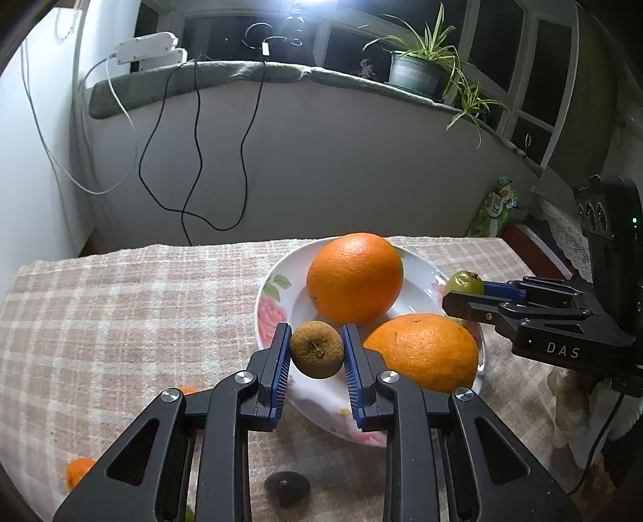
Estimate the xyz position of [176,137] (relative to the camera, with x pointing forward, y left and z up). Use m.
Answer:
(0.350, 0.253, 0.232)

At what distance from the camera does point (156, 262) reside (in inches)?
8.03

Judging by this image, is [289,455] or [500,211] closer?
[289,455]

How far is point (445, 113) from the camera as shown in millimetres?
472

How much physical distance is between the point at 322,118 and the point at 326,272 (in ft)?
1.32

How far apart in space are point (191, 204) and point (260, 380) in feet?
1.56

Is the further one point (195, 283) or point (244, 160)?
point (244, 160)

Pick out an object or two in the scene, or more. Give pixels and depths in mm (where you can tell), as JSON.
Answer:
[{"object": "bright lamp glare", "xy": [306, 1]}, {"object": "white power strip", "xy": [147, 46]}, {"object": "low grey curved wall", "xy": [342, 169], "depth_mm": 521}, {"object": "potted spider plant", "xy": [418, 68], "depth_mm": 420}, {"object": "white cable", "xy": [100, 193]}, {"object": "grey-green padded ledge", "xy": [240, 72], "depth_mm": 313}]

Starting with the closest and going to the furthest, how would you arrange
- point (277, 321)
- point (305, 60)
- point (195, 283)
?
1. point (277, 321)
2. point (195, 283)
3. point (305, 60)

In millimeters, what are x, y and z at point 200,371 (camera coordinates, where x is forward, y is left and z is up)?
(145, 80, -71)

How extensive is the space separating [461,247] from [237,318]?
323 mm

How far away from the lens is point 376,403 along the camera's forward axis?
0.235ft

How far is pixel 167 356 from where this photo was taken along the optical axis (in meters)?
0.14

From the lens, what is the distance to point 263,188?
500mm

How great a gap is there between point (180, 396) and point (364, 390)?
0.201ft

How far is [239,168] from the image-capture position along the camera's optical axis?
1.468 feet

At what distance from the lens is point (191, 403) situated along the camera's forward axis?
0.07 meters

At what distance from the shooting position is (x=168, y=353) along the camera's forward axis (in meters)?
0.15
